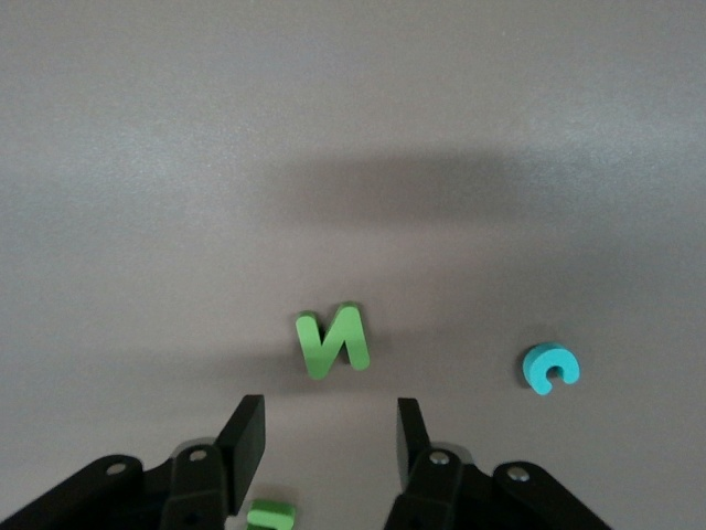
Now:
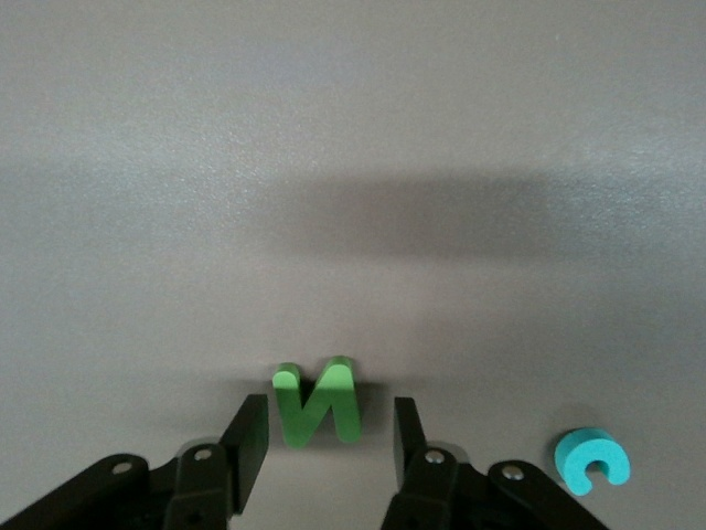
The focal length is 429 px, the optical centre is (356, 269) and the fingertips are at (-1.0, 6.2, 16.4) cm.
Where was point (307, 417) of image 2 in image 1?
[325, 351]
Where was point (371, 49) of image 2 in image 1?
[356, 49]
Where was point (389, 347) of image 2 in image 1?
[388, 290]
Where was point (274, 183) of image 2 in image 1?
[285, 164]
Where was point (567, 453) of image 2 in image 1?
[531, 362]
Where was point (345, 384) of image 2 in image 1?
[355, 324]
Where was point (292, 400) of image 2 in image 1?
[313, 338]
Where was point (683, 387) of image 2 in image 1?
[618, 305]
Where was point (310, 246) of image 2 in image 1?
[318, 213]
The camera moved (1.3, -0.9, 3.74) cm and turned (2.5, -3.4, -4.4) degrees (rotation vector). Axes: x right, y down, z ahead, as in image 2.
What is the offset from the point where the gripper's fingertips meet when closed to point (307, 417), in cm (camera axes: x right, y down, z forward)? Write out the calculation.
In image 1: (325, 351)
Lens distortion: small
With the camera's turn undone = (325, 351) rotated by (-2.5, 3.4, 4.4) degrees = (343, 369)
Disparity in y = 369 − 417 = -48 px
Pixels from centre = 369 − 269 = 100 px
Depth = (focal length × move down − pixels from centre × move ahead) / disparity = (429 × (-0.9) − 100 × 3.74) / (-48) = (-386.1 − 374) / (-48) = -760.1 / (-48) = 15.8 cm
Right of the camera = (x − centre x) × depth / focal length = (307 − 356) × 15.8 / 429 = -1.8 cm
Down from the camera = (y − centre y) × depth / focal length = (417 − 269) × 15.8 / 429 = 5.5 cm
Offset = (right, down, depth) − fingertips = (-1.8, 5.5, 15.8) − (-1.0, 6.2, 16.4) = (-0.8, -0.7, -0.6) cm
Would closing now pinch that exact spot? yes
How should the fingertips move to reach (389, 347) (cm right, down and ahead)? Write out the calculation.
In image 1: (388, 290)
Lens distortion: small
With the camera's turn undone = (388, 290) rotated by (-2.5, 3.4, 4.4) degrees = (411, 312)
Disparity in y = 312 − 347 = -35 px
Pixels from centre = 312 − 269 = 43 px
Depth = (focal length × move down − pixels from centre × move ahead) / disparity = (429 × (-0.9) − 43 × 3.74) / (-35) = (-386.1 − 160.82) / (-35) = -546.92 / (-35) = 15.6 cm
Right of the camera = (x − centre x) × depth / focal length = (389 − 356) × 15.6 / 429 = 1.2 cm
Down from the camera = (y − centre y) × depth / focal length = (347 − 269) × 15.6 / 429 = 2.8 cm
Offset = (right, down, depth) − fingertips = (1.2, 2.8, 15.6) − (-1.0, 6.2, 16.4) = (2.2, -3.4, -0.8) cm
Would closing now pinch that exact spot? no
